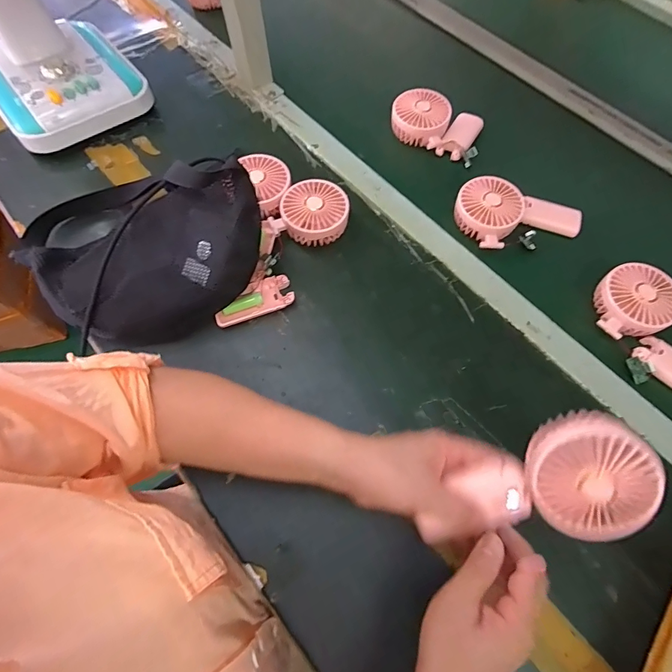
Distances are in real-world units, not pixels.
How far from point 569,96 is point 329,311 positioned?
0.530 meters

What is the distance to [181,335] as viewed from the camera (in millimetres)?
476

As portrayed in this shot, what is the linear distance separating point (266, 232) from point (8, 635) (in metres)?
0.441

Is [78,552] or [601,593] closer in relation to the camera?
[78,552]

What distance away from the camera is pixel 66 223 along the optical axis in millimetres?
541

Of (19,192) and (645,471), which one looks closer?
(645,471)

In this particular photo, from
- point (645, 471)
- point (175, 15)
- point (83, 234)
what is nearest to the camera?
point (645, 471)

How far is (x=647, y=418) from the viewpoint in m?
0.435

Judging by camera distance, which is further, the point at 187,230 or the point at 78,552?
the point at 187,230

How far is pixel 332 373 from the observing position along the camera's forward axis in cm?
46.5

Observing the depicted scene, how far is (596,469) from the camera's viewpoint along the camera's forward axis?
288 millimetres

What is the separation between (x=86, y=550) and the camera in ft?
0.741

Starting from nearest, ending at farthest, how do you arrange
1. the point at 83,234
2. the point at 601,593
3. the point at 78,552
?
the point at 78,552 → the point at 601,593 → the point at 83,234

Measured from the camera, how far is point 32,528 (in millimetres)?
215

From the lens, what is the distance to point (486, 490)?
0.319 meters

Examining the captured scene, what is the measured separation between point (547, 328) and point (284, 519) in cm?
36.9

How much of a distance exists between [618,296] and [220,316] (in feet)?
1.570

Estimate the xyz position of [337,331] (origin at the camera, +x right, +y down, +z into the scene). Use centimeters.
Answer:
(0.2, -0.6, 48.8)

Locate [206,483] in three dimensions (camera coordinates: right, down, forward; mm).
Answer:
(-130, 149, 416)

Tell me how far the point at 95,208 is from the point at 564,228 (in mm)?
642

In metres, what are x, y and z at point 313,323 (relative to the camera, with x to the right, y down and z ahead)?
(-0.026, -0.016, 0.492)

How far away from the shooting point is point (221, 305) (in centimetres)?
47.2
